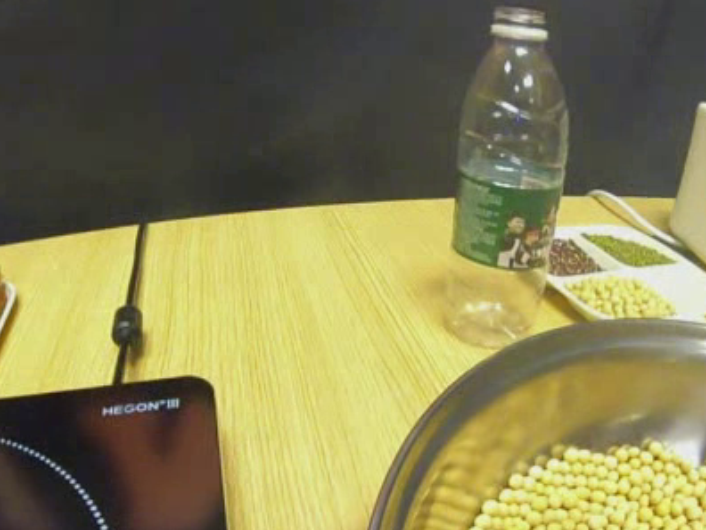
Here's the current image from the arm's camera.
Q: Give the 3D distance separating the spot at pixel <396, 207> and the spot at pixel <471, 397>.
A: 0.375 meters.
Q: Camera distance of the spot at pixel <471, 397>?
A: 0.174 meters.
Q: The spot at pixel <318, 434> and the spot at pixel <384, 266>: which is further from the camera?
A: The spot at pixel <384, 266>.
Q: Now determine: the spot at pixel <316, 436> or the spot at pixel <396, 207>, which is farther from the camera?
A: The spot at pixel <396, 207>.
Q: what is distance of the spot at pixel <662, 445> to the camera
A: 0.209 meters.
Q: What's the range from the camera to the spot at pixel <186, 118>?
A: 0.543 meters.
